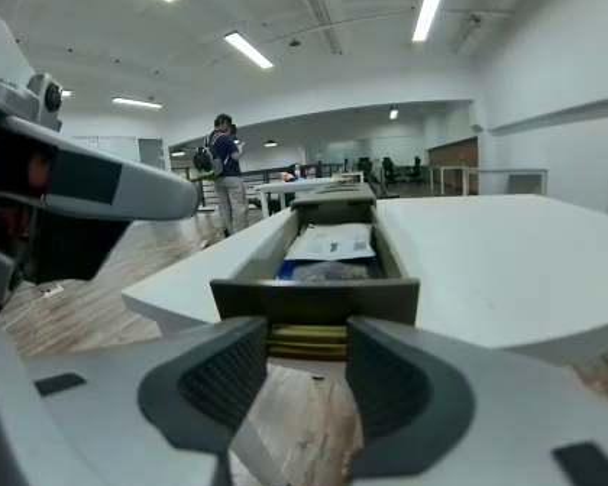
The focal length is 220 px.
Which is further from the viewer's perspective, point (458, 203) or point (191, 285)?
point (458, 203)

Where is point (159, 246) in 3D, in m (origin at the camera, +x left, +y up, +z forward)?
(2.149, -0.103, 2.968)

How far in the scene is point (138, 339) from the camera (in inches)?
45.66

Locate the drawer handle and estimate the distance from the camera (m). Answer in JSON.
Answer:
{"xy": [307, 339], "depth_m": 0.119}

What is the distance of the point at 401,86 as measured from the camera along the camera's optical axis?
3434 mm

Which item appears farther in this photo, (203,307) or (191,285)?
(191,285)

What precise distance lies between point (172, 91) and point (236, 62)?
2.34 meters

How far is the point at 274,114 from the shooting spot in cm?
438.7

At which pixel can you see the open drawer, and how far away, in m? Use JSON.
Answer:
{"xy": [313, 300], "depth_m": 0.118}

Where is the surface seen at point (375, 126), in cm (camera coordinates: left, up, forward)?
(-188.4, 300.4, 502.4)

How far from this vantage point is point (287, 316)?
12.3 centimetres

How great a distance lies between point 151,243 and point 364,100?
15.613 ft

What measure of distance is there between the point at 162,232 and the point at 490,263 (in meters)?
4.66

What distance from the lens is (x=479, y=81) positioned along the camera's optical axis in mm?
2835

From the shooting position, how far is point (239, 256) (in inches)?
12.26

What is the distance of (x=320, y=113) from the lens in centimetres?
421.6

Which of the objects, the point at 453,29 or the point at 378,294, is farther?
the point at 453,29

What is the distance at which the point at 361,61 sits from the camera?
3474mm

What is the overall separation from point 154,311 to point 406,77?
505.6 cm
